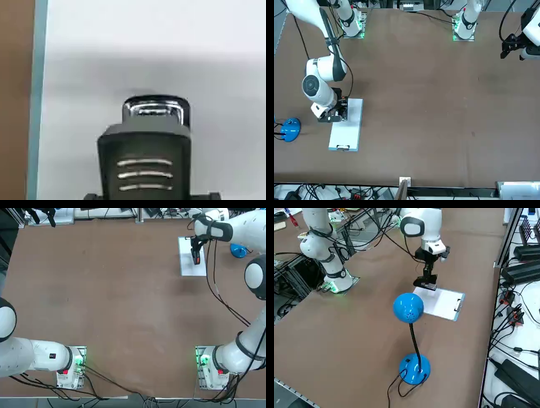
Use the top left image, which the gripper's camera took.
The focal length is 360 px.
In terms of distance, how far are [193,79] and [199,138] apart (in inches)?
1.84

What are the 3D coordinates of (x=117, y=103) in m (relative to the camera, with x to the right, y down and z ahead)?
(-0.011, 0.003, 0.276)

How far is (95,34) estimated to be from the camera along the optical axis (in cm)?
26.6

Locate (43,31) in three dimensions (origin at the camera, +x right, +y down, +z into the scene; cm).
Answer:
(-6.4, -4.9, 26.8)

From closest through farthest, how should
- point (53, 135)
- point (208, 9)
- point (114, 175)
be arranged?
1. point (114, 175)
2. point (208, 9)
3. point (53, 135)

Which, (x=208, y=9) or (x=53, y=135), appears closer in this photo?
(x=208, y=9)

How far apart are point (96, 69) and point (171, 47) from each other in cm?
5.8

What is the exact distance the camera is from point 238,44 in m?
0.264

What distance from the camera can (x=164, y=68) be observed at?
269 millimetres

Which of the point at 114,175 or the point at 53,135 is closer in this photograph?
the point at 114,175

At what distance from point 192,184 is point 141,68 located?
10.2 centimetres

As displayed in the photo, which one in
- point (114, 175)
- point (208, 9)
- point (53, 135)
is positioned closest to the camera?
point (114, 175)

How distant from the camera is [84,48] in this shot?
0.269 metres

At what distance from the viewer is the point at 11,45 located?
0.892ft

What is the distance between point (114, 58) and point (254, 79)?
4.23 inches

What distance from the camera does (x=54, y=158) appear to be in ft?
0.940

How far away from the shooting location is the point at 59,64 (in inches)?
10.70

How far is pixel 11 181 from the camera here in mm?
293

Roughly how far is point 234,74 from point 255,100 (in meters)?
0.027

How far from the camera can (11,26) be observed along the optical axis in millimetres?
269

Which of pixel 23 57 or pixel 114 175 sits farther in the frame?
pixel 23 57

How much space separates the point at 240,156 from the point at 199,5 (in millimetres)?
123

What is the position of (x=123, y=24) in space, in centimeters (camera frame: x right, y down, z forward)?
(-0.6, -5.5, 26.4)
